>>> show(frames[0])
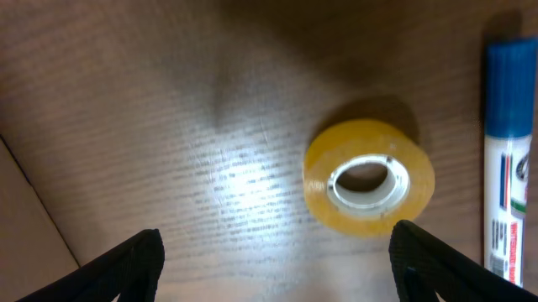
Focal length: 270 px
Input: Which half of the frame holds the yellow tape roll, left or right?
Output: right
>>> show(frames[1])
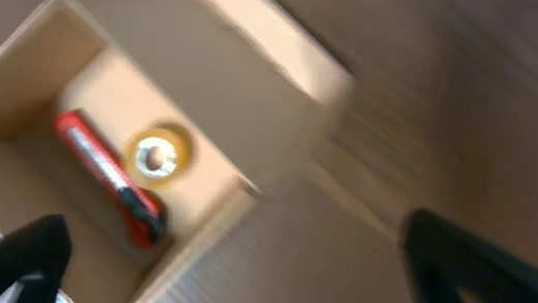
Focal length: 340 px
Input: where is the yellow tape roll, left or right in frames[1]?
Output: left
